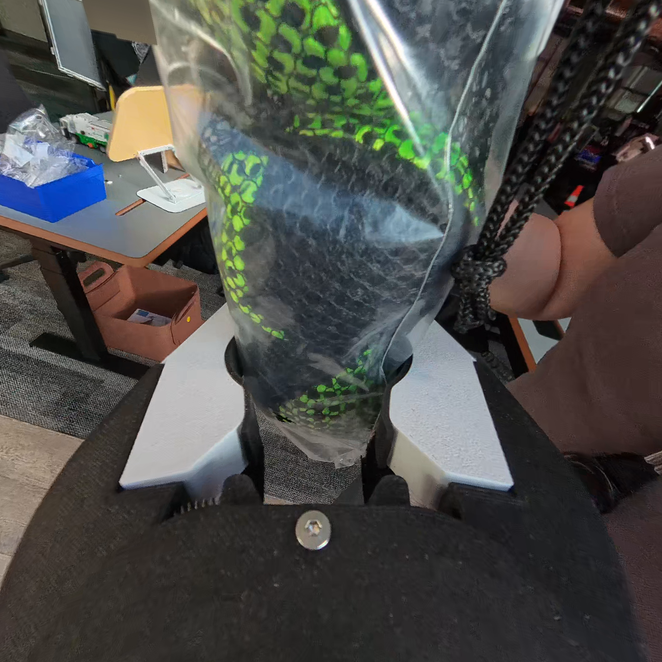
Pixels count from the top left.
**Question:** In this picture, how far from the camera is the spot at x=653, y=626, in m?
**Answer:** 0.161

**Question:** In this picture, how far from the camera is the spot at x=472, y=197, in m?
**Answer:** 0.062

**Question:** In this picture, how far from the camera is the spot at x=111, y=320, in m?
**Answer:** 1.156

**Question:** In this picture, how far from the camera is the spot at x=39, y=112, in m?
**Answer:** 0.710

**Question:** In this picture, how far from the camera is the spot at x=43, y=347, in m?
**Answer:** 1.262

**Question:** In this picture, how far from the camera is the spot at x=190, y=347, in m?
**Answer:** 0.097

